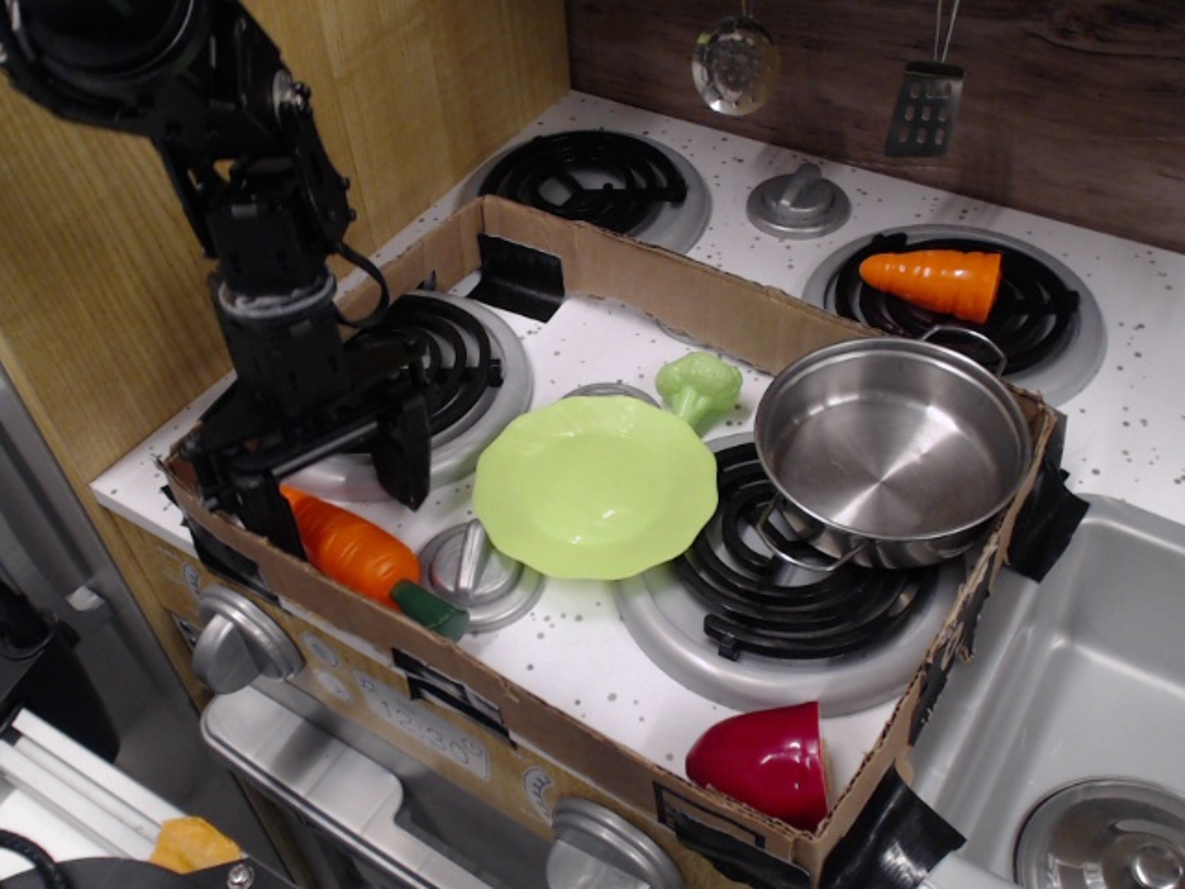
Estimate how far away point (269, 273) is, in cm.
38.3
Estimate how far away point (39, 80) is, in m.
0.30
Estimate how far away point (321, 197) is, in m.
0.38
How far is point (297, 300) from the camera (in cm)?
38.5
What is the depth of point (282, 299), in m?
0.39
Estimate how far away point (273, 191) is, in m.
0.38
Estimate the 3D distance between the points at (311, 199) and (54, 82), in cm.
9.0
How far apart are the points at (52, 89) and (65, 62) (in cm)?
2.5
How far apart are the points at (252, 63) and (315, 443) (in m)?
0.15
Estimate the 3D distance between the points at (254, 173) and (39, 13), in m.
0.13
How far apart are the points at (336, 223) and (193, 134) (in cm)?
6.5
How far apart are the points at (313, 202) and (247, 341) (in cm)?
6.5
